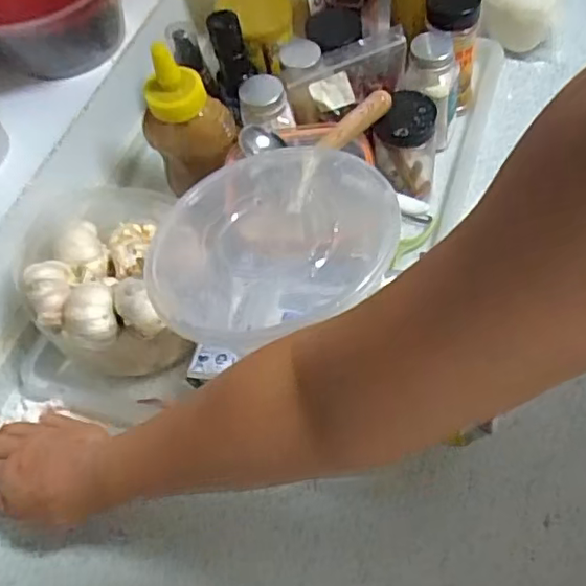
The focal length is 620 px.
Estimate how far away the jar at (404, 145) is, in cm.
60.3
